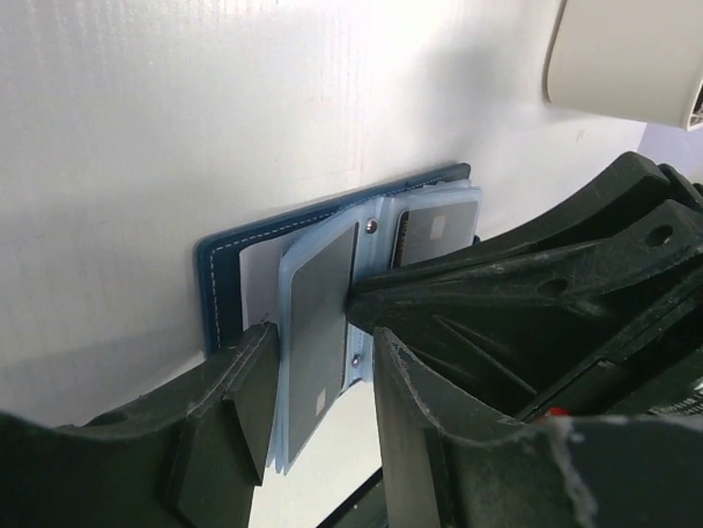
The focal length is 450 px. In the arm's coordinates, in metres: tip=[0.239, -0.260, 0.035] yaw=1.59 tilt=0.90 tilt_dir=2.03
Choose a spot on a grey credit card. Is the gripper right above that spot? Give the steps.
Grey credit card: at (316, 313)
Spot straight below the gripper: (301, 318)
Gap right in the picture ≈ 0.010 m
Gap up in the picture ≈ -0.005 m
Picture right, in the arm's axes = (cos(yaw), sin(yaw)) = (cos(1.59), sin(1.59)) = (-0.019, 1.000)
Picture up, in the arm's axes = (-sin(yaw), cos(yaw)) = (-1.000, -0.019)
Move = gap right × picture right + gap up × picture up = 0.010 × (-0.019, 1.000) + (-0.005) × (-1.000, -0.019) = (0.005, 0.010) m
New position = tip + move = (0.239, -0.260) + (0.005, 0.010) = (0.244, -0.250) m
Distance to move = √(0.005² + 0.010²) = 0.011 m
Lined up (within 0.02 m)? 0.011 < 0.02, so yes
